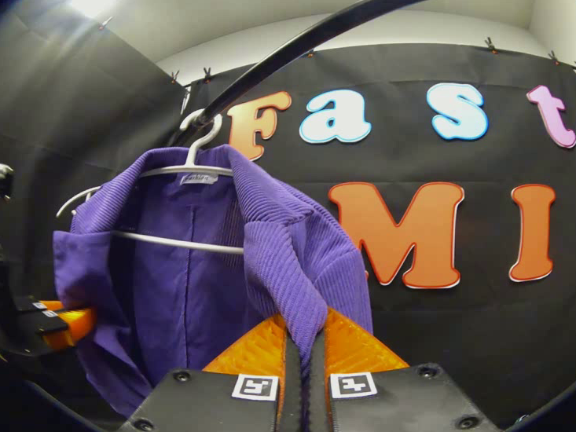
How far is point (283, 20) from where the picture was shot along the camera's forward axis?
1.530 metres

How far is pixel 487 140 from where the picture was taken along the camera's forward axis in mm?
542

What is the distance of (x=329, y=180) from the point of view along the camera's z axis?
2.412 feet

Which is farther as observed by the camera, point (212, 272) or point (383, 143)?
point (383, 143)

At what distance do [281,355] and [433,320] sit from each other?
650mm

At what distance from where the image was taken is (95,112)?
0.751 meters

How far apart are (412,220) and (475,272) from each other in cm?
25.0

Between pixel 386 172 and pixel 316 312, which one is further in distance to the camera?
pixel 386 172

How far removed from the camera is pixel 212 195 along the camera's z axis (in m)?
0.291

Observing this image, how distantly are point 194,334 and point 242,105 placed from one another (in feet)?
3.268

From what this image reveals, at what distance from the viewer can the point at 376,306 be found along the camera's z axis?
62.3 cm

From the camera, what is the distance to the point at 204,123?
0.307m

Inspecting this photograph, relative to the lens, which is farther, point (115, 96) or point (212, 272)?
point (115, 96)

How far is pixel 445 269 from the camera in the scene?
0.556 metres

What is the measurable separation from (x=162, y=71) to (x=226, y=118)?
590mm

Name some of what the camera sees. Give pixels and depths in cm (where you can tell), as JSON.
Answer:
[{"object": "white hanger", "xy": [188, 168]}, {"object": "dark curved rail", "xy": [346, 15], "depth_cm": 11.7}]

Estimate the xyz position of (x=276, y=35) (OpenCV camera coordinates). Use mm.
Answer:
(-115, -1563, 1462)

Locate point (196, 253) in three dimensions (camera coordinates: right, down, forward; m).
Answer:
(-0.103, 0.049, 0.270)
